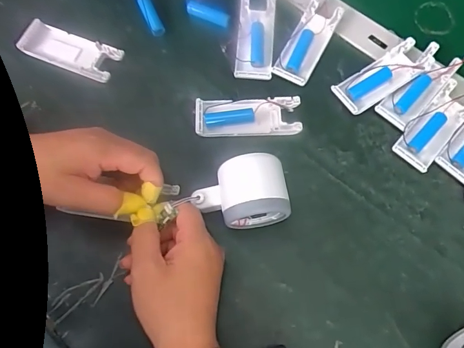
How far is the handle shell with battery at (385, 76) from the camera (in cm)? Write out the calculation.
Edges: (342, 103), (437, 43)
True size: about 11.8 cm
Size in pixels = sqrt((437 - 342)^2 + (103 - 43)^2) = 112 px
Focal length: about 400 px
Distance = focal length * true size / size in pixels = 400 * 11.8 / 112 = 42.1 cm
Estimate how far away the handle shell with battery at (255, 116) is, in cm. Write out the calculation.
Edges: (195, 126), (302, 123)
True size: about 11.0 cm
Size in pixels = sqrt((302 - 195)^2 + (126 - 123)^2) = 107 px
Distance = focal length * true size / size in pixels = 400 * 11.0 / 107 = 41.1 cm
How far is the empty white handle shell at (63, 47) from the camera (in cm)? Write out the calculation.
Edges: (28, 26), (121, 60)
True size: about 10.7 cm
Size in pixels = sqrt((121 - 28)^2 + (60 - 26)^2) = 99 px
Distance = focal length * true size / size in pixels = 400 * 10.7 / 99 = 43.2 cm
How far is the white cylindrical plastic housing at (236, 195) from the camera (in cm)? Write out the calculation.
Edges: (191, 195), (289, 195)
True size: about 8.7 cm
Size in pixels = 289 - 191 = 98 px
Distance = focal length * true size / size in pixels = 400 * 8.7 / 98 = 35.5 cm
